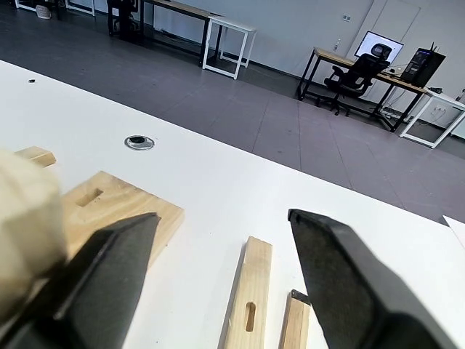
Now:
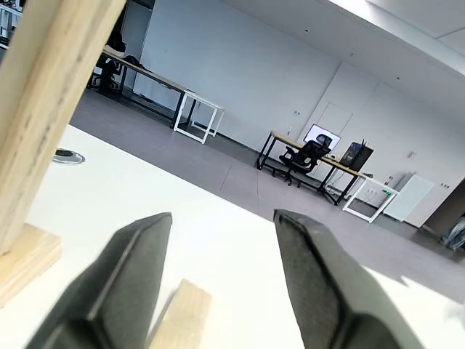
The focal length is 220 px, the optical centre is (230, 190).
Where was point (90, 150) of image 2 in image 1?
[153, 131]
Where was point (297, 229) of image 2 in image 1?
on the gripper
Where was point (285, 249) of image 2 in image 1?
on the gripper
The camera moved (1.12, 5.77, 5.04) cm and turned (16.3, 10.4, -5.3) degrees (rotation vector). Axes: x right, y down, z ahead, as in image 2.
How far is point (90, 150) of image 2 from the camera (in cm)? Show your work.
Same point in image 1: (153, 131)
Lens distortion: small
Without the rotation = (153, 131) rotated by (-16.3, -10.4, 5.3) degrees = (112, 184)
Shift in y = 184 - 150 = 34 px
Pixels from centre = 184 - 190 = -6 px
Depth = (focal length * move down - pixels from centre * move ahead) / shift = (220 * 5.77 - (-6) * 5.04) / 34 = (1269.4 - (-30.24)) / 34 = 1299.64 / 34 = 38.2 cm
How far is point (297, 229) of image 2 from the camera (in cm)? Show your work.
Same point in image 1: it moves with the camera, so can't triangulate
Depth by eye ~ 7.6 cm
